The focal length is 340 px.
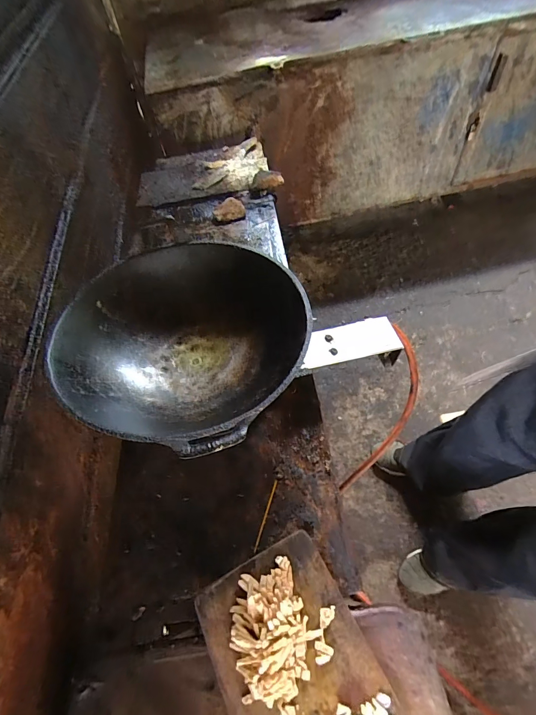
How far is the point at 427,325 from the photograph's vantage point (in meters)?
1.44

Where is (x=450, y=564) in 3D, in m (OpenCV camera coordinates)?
(0.476, 0.541, 0.897)

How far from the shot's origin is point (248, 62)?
3.748 ft

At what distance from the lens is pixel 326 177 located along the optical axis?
1522 mm

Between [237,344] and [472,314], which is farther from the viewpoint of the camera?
[472,314]

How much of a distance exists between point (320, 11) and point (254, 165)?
1.09 meters

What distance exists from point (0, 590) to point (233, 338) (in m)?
0.48

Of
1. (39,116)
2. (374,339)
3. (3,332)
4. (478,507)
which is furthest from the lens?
(478,507)

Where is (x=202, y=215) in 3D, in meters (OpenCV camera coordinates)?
(-0.200, -0.436, 1.053)

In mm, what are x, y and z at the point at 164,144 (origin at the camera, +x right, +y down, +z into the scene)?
(-376, -775, 1244)

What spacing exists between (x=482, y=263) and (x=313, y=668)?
5.590 feet

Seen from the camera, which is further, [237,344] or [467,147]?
[467,147]

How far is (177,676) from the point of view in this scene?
0.47 meters

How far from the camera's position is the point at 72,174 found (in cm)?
90.3

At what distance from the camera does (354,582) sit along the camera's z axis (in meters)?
0.51

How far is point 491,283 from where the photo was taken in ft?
5.02

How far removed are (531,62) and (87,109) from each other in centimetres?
168.8

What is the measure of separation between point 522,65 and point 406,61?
0.51m

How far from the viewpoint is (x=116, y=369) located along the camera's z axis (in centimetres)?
56.2

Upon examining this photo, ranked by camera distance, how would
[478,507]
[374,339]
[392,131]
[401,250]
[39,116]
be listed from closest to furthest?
[374,339]
[39,116]
[478,507]
[392,131]
[401,250]

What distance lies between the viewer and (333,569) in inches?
20.52

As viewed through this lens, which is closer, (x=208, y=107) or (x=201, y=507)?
(x=201, y=507)

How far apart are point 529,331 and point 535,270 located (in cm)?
38.1
